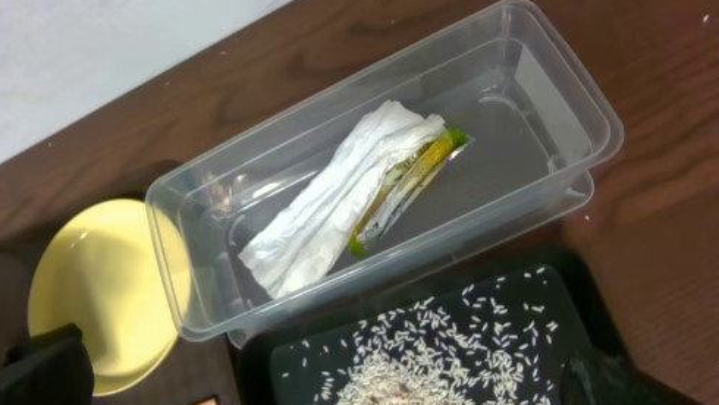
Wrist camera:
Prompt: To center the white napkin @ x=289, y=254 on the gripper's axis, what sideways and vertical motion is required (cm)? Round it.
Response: The gripper should go 3cm to the left and 14cm down.

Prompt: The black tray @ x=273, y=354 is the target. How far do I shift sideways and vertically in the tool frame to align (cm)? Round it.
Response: The sideways and vertical offset from the gripper's axis to the black tray @ x=273, y=354 is 4cm to the left and 21cm down.

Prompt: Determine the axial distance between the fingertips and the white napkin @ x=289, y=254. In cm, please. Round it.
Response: About 28cm along the axis.

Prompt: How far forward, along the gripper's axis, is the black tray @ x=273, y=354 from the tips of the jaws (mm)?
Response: 248mm forward.

